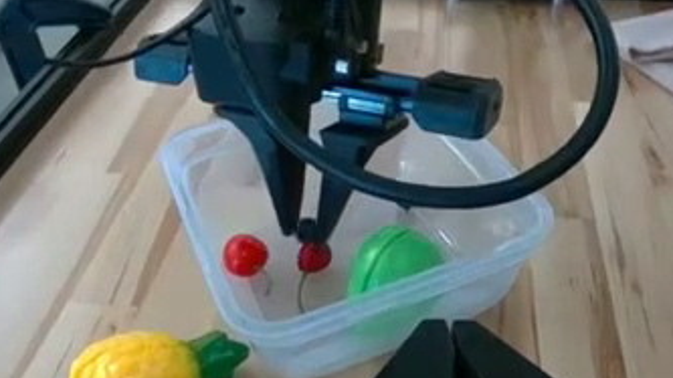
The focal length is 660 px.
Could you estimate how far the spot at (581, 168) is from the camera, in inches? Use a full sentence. The z-distance from the camera to the spot at (581, 168) is 18 inches.
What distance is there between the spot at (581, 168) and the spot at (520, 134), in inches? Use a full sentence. The real-world distance between the spot at (581, 168) and the spot at (520, 134) is approximately 2 inches.
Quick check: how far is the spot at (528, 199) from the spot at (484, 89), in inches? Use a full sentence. The distance separating the spot at (528, 199) and the spot at (484, 89) is roughly 3 inches.
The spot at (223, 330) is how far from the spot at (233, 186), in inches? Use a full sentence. A string stretched from the spot at (233, 186) to the spot at (223, 330) would measure 5 inches.
